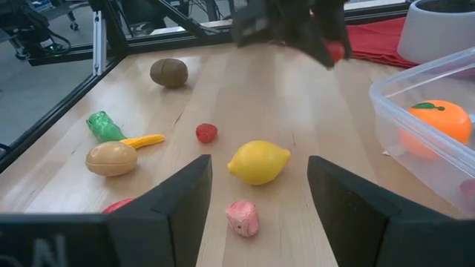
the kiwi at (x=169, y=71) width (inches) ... 2.6
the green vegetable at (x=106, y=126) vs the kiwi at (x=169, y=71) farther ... kiwi
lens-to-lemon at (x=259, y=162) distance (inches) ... 8.9
